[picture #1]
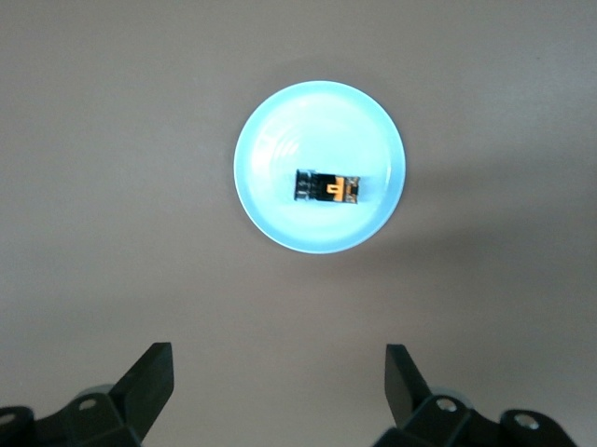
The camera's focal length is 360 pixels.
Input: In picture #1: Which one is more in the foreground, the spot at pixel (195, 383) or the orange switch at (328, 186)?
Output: the orange switch at (328, 186)
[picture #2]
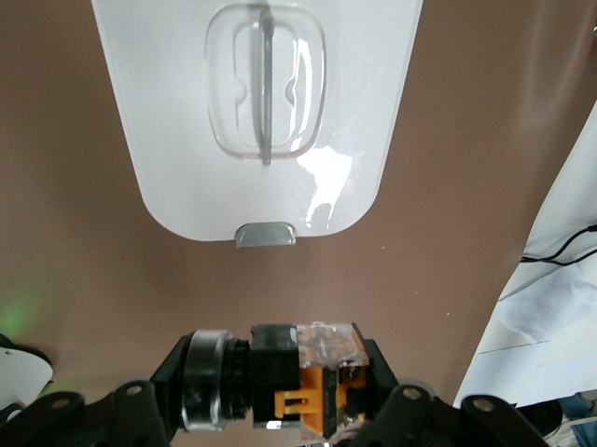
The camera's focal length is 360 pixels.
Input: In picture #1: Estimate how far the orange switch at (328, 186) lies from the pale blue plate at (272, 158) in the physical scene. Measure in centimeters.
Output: 7.7 cm
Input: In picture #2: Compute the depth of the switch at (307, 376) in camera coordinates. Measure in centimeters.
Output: 11.7 cm
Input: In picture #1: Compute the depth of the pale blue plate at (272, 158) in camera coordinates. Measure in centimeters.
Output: 40.3 cm
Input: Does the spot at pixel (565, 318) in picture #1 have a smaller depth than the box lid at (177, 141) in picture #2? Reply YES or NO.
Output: NO
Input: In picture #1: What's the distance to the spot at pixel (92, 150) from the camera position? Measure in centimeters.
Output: 42.2 cm
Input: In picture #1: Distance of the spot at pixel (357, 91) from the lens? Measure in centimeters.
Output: 37.7 cm
